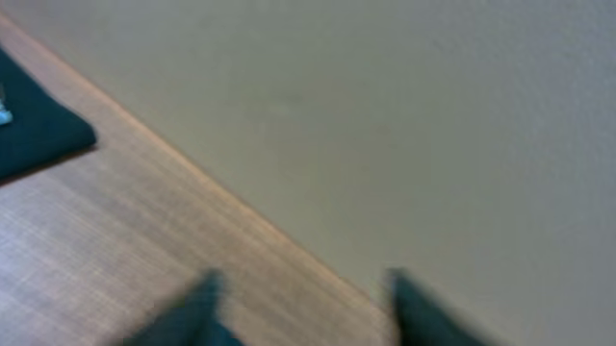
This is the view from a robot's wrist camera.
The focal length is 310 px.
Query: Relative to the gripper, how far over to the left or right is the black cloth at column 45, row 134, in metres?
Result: 0.203 m to the left.
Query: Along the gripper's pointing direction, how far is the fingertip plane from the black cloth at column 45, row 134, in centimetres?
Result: Approx. 15.7 cm.
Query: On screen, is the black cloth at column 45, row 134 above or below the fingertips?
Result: Above.
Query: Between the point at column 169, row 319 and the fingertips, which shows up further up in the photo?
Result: The fingertips.
